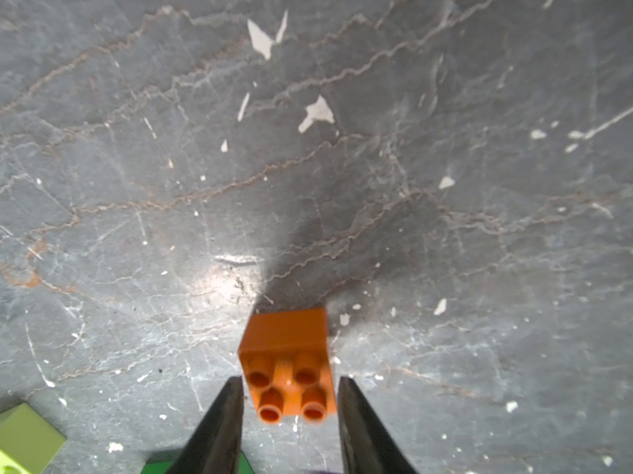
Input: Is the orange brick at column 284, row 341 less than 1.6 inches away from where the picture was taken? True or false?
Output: false
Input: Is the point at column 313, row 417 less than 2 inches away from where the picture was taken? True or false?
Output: false
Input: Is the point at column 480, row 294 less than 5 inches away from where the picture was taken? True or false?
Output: true
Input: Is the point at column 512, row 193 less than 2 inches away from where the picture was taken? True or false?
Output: false
